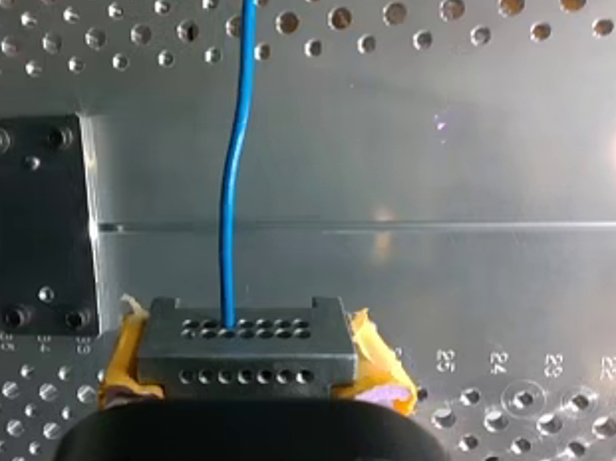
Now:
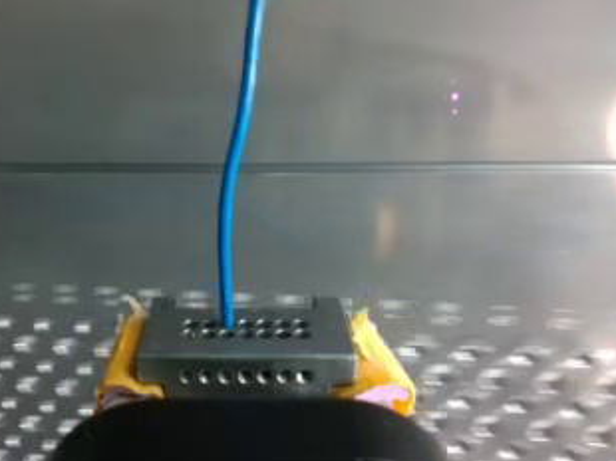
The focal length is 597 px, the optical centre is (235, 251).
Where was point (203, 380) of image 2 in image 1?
moved
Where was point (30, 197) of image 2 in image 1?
[262, 254]
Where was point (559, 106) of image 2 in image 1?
out of view
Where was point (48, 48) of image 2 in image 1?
[293, 106]
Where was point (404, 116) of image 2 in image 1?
out of view
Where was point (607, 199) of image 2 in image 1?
out of view
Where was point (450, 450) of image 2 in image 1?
out of view
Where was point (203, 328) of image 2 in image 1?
on the gripper
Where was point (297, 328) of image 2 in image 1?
on the gripper
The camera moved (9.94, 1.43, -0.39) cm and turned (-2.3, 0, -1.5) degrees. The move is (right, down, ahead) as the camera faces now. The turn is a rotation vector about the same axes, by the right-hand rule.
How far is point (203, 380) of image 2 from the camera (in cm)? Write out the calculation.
In image 1: it moved, so can't triangulate
Depth by eye ≈ 10.9 cm
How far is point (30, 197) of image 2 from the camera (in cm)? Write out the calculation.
In image 1: (262, 254)
Lens distortion: small
Corrected for the turn = (262, 254) rotated by (2.3, 0, 1.5) degrees = (262, 231)
Shift in x = 262 − 30 = 232 px
Pixels from centre = 262 − 235 = 27 px
Depth = (focal length × move right − pixels from centre × move ahead) ÷ shift = (597 × 9.94 − 27 × (-0.39)) ÷ 232 = (5934.18 − (-10.53)) ÷ 232 = 5944.71 ÷ 232 = 25.6 cm
